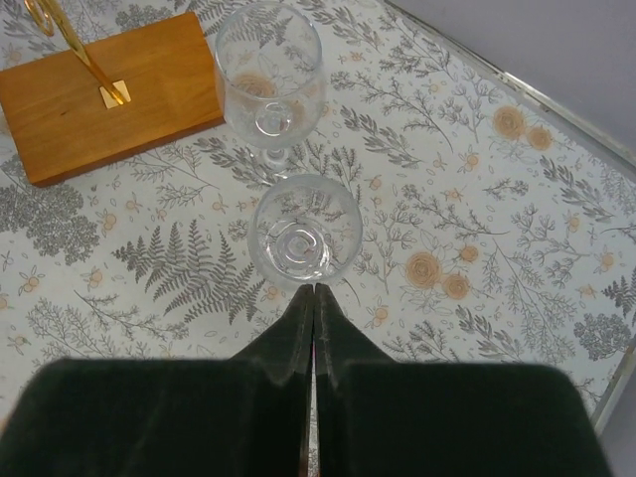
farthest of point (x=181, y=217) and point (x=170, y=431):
point (x=181, y=217)
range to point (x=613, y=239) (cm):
44.7
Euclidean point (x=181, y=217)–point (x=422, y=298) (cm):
26.9
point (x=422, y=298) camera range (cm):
42.0
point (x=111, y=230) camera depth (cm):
39.8
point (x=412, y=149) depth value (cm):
43.6
